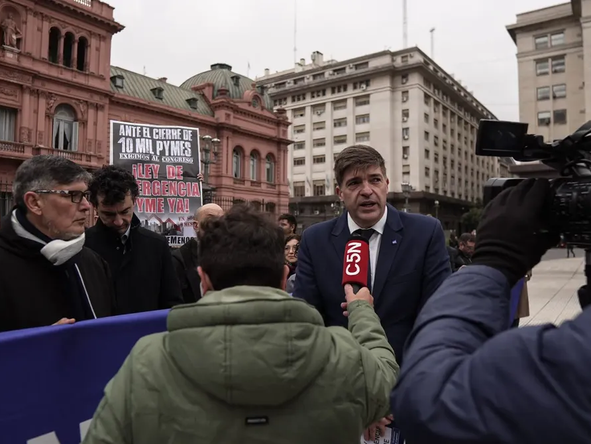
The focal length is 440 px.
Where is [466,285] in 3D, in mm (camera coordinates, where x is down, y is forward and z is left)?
(135, 935, -365)

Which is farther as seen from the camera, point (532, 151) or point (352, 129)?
point (352, 129)

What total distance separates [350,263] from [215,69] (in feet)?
124

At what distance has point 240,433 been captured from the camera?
46.9 inches

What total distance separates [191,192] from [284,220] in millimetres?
2138

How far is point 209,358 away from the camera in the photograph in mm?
1134

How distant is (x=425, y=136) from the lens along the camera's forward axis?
51.2 metres

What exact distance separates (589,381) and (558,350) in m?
0.06

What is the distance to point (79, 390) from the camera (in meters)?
2.31

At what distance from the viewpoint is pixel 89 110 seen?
79.4 ft

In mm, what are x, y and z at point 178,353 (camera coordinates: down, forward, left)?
(349, 1169, 312)

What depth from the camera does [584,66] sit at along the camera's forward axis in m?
35.0

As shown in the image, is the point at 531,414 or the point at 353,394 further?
the point at 353,394

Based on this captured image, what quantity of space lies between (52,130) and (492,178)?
83.9 feet

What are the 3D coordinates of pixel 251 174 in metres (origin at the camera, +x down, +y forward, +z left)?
(-3.75, 34.46, 3.46)

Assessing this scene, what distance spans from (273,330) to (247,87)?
3785cm

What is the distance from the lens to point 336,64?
5597cm

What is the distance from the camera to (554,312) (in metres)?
8.98

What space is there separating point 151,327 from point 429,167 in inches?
2033

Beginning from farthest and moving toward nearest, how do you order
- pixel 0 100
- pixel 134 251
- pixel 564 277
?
pixel 0 100 > pixel 564 277 > pixel 134 251

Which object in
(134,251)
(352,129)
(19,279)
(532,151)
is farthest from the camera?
(352,129)

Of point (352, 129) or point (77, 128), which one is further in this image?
point (352, 129)

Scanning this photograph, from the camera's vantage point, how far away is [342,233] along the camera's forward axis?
2.53 metres
